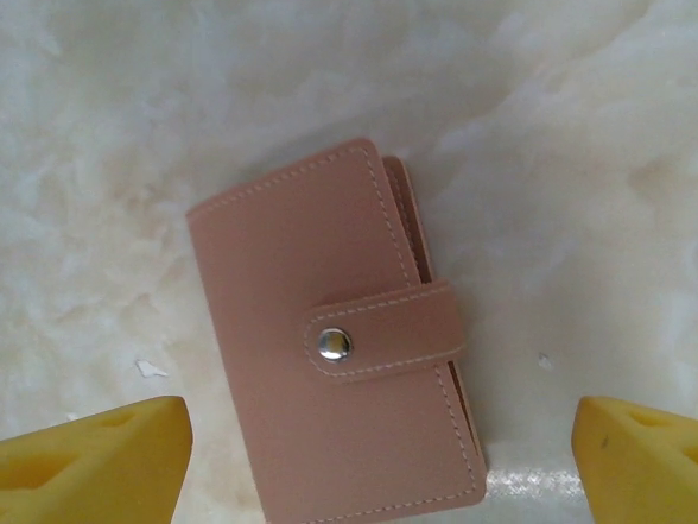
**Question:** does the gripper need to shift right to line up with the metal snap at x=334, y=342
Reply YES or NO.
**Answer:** NO

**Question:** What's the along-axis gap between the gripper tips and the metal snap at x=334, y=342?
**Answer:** 3 cm

